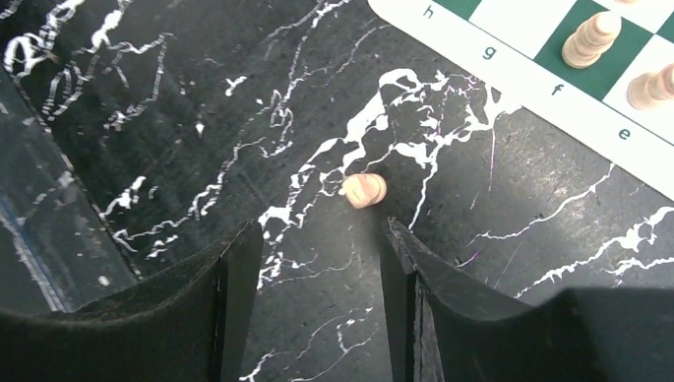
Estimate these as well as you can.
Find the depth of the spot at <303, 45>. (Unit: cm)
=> Looks like 23.9 centimetres.
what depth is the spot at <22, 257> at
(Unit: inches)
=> The depth is 12.2 inches.
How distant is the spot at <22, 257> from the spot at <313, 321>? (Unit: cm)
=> Looks like 22.5 centimetres.
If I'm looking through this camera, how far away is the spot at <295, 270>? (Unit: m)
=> Its depth is about 0.249 metres.
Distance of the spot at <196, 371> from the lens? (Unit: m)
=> Somewhere near 0.081 metres.
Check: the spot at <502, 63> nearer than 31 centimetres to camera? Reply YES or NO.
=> YES
